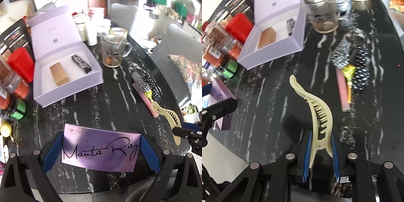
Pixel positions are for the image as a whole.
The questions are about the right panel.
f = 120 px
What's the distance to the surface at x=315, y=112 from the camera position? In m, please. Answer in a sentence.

Measured from the camera, the surface at x=315, y=112 is 0.125 meters away.

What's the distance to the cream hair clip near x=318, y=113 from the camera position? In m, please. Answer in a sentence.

Measured from the camera, the cream hair clip near x=318, y=113 is 0.126 meters away.

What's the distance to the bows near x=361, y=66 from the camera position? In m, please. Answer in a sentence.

Measured from the camera, the bows near x=361, y=66 is 0.197 meters away.

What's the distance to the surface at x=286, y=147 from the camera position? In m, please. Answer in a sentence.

Measured from the camera, the surface at x=286, y=147 is 0.239 meters away.

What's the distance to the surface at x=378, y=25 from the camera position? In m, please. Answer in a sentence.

Measured from the camera, the surface at x=378, y=25 is 0.237 meters away.

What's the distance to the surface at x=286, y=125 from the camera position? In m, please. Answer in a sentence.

Measured from the camera, the surface at x=286, y=125 is 0.255 meters away.

